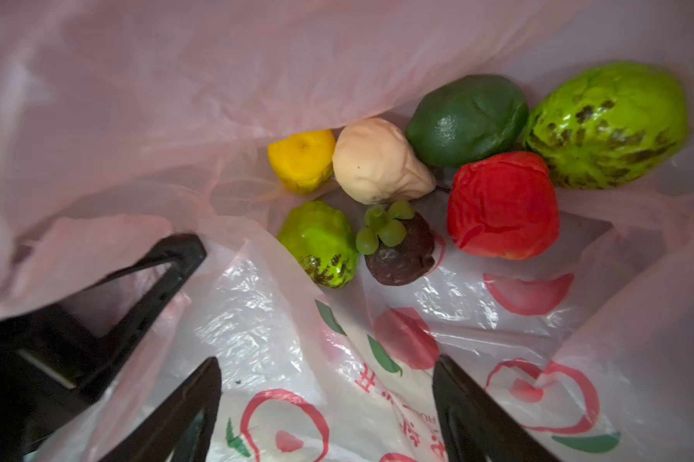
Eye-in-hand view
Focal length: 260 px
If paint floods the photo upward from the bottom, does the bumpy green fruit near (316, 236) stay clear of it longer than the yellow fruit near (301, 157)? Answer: No.
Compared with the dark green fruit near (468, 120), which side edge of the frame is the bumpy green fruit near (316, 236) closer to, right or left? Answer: Left.
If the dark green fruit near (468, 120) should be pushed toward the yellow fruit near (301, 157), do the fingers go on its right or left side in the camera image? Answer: Right.
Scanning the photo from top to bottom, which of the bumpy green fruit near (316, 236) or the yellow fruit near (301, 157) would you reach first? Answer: The yellow fruit.
